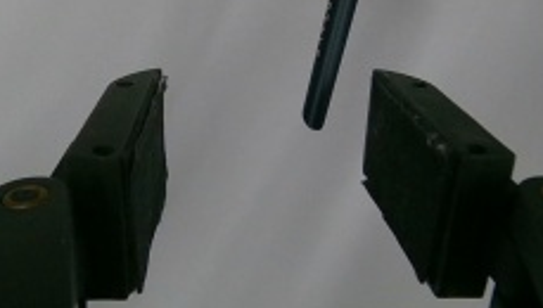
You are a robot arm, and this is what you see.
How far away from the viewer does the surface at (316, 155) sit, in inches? Approximately 8.0 inches.
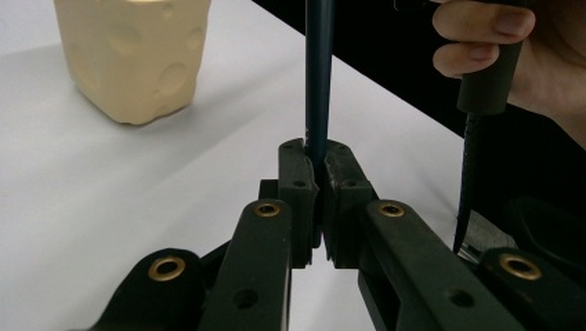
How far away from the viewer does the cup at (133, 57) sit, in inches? Approximately 7.8 inches.
